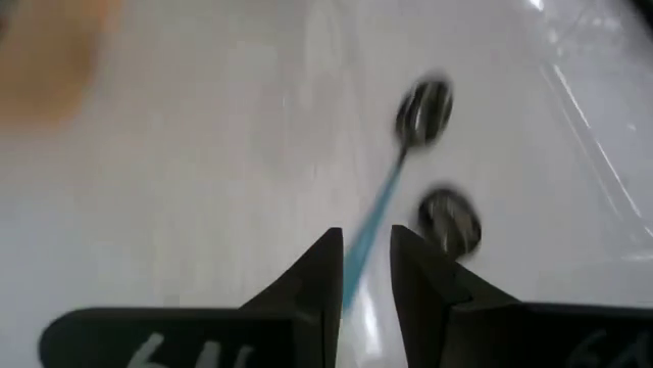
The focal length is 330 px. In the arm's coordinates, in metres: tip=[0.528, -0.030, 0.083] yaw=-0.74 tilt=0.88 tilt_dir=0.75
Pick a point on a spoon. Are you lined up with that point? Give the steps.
Spoon: at (424, 108)
Going straight down, the gripper lands at: (333, 293)
Gap right in the image ≈ 0.065 m
Gap up in the image ≈ 0.128 m
Image right, in the arm's axes = (cos(yaw), sin(yaw)) = (cos(-0.74), sin(-0.74)) = (0.738, -0.674)
Image up, in the arm's axes = (-sin(yaw), cos(yaw)) = (0.674, 0.738)
Move = gap right * image right + gap up * image up = 0.065 * (0.738, -0.674) + 0.128 * (0.674, 0.738) = (0.134, 0.051) m
Target = tip + move = (0.528, -0.030) + (0.134, 0.051) = (0.662, 0.021) m
Length of the move = sqrt(0.134^2 + 0.051^2) = 0.143 m
Lined up (within 0.02 m)? 0.143 >= 0.02, so no
